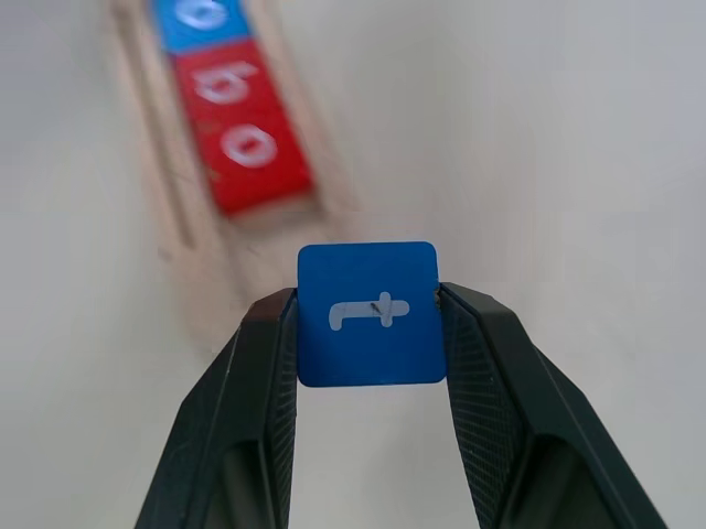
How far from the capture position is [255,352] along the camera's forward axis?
6.9 cm

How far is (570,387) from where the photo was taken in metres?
0.06

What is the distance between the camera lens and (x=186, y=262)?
135 mm

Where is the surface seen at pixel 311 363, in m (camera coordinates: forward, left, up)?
(0.092, 0.007, -0.021)

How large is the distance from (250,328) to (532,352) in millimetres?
46

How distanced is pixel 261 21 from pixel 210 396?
147 millimetres

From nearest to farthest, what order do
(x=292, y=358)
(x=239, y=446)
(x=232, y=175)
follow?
1. (x=239, y=446)
2. (x=292, y=358)
3. (x=232, y=175)

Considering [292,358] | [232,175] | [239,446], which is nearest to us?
[239,446]

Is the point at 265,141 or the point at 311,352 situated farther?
the point at 265,141

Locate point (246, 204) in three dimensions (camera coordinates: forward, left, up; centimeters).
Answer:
(13.7, 3.2, 1.9)

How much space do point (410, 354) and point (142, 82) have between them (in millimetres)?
129

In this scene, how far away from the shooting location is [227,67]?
0.490 ft

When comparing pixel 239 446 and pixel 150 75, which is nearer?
pixel 239 446

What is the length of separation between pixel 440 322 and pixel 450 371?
0.036 ft

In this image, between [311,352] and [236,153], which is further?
[236,153]

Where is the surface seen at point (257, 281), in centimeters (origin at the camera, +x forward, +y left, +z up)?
(13.5, 2.8, -0.5)

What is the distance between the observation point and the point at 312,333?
0.09 m

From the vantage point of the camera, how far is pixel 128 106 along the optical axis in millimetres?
148

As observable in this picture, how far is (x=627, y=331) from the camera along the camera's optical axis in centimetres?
14.4

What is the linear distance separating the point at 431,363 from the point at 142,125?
12.1cm

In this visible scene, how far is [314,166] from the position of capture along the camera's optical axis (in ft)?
0.48

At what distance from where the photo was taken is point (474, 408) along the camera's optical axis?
0.07 metres
